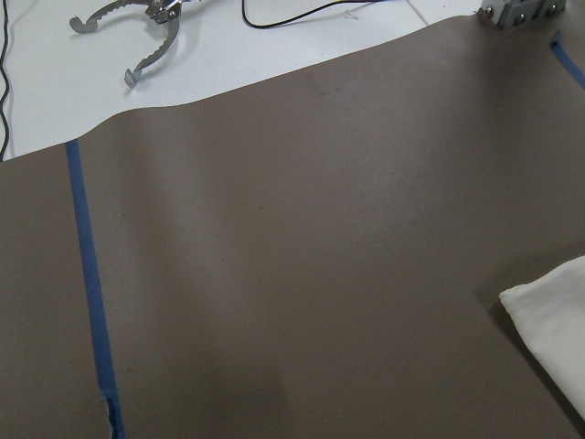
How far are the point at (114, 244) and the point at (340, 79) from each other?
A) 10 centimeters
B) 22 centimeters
B) 22 centimeters
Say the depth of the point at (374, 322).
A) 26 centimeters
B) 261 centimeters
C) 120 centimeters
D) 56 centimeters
A) 26 centimeters
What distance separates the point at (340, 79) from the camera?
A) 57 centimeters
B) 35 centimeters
B) 35 centimeters
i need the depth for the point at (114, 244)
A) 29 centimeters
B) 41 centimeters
A) 29 centimeters
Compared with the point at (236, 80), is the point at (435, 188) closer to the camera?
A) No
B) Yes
B) Yes
